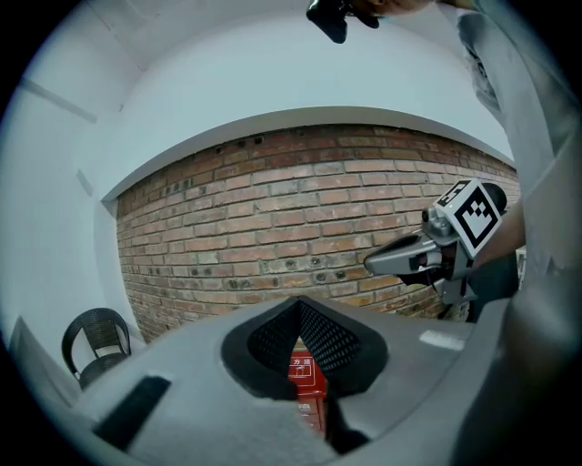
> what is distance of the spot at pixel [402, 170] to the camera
Roughly 0.474 metres.
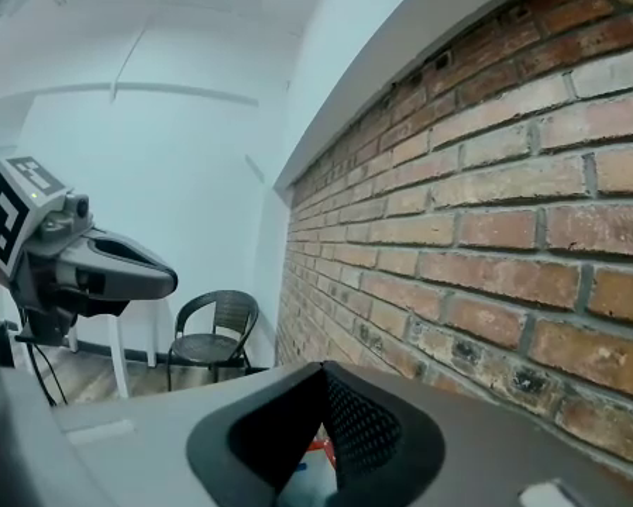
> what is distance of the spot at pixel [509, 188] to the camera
Roughly 0.205 metres.
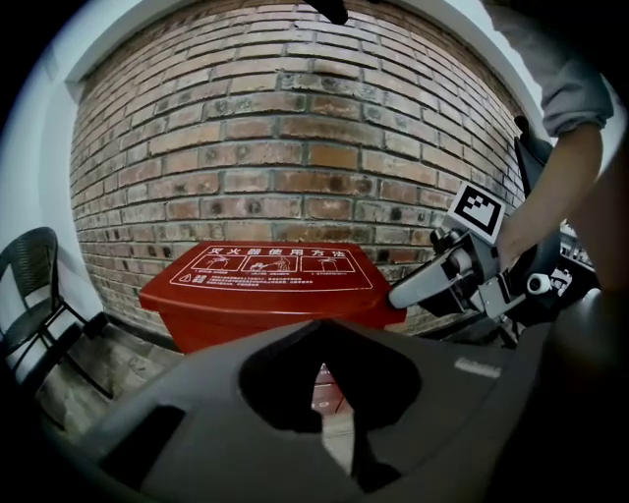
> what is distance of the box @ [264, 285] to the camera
Roughly 0.160 metres.
